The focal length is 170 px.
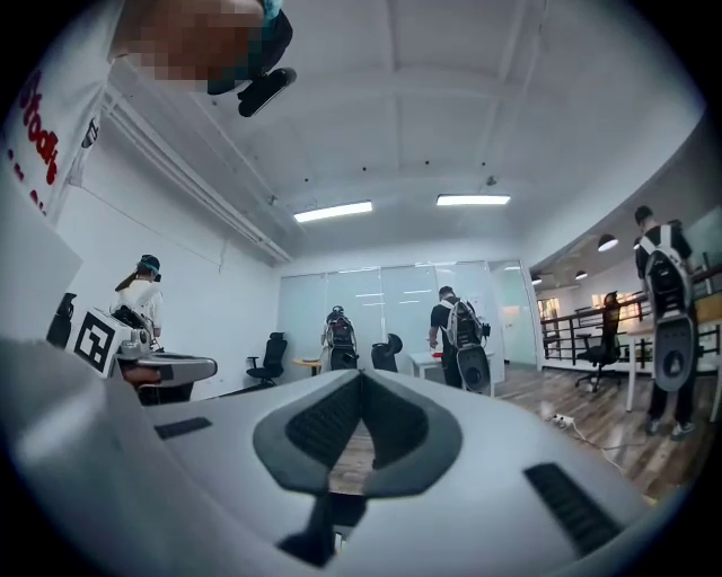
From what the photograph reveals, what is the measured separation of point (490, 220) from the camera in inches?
122.35

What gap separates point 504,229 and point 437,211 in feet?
5.294

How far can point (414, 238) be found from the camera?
331.4 cm

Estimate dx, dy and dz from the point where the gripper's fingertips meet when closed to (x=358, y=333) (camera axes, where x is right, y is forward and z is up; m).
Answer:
(-0.042, 2.879, -0.780)

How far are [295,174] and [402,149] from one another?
1808 millimetres

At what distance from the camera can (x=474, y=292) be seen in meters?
2.818

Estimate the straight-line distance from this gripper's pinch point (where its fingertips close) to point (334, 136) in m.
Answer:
2.922

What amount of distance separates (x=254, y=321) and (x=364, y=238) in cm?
277.5

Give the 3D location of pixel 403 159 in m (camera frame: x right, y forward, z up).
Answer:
(0.682, 2.331, 2.050)

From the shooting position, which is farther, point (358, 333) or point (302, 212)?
point (358, 333)

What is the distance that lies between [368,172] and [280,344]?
11.498 ft

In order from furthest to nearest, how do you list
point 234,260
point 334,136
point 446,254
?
point 446,254, point 234,260, point 334,136

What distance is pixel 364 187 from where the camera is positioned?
2.797 metres

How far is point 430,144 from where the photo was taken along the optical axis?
6.702 ft

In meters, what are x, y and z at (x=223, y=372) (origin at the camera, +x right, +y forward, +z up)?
(-2.174, 2.106, -1.368)

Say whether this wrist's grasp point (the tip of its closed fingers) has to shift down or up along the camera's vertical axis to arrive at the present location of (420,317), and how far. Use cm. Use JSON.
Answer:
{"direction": "down", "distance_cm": 48.8}

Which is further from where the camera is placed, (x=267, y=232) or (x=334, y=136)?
(x=267, y=232)

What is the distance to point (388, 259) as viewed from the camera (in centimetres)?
328.3

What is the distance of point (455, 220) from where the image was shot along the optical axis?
128.15 inches

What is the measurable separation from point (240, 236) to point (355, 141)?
2584 millimetres

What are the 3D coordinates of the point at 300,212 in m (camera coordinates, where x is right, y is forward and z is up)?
(-0.895, 2.341, 1.104)

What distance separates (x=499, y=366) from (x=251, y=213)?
5.432 metres

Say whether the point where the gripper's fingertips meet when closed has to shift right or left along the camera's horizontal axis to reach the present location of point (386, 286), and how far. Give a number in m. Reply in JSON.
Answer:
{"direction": "right", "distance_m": 0.480}

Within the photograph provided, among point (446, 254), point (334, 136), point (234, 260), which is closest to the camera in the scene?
point (334, 136)

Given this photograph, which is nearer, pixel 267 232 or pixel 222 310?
pixel 222 310

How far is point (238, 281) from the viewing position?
2.668 meters

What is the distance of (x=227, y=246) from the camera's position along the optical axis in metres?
2.450
